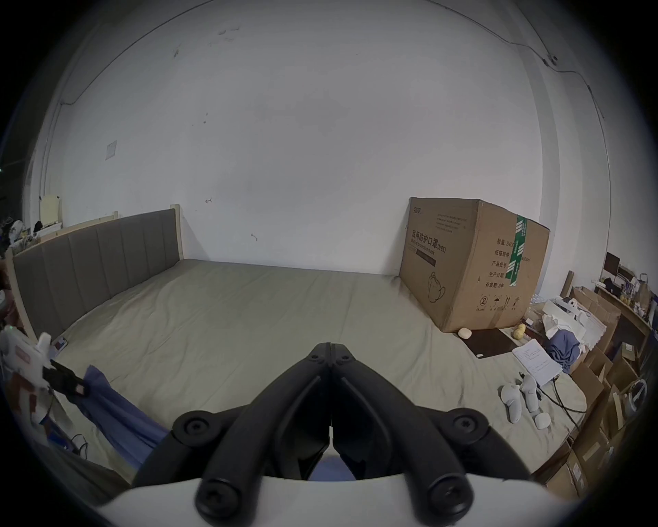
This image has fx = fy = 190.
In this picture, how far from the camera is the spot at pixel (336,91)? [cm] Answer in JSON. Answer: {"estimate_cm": 86.4}
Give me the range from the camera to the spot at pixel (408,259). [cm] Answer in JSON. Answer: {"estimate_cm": 108.2}
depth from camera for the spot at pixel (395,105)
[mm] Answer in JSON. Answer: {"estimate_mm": 882}
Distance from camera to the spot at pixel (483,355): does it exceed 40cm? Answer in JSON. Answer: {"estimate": true}
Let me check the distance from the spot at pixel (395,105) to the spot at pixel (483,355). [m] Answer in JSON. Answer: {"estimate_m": 1.341}
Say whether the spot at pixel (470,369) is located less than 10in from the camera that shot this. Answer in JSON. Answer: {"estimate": false}
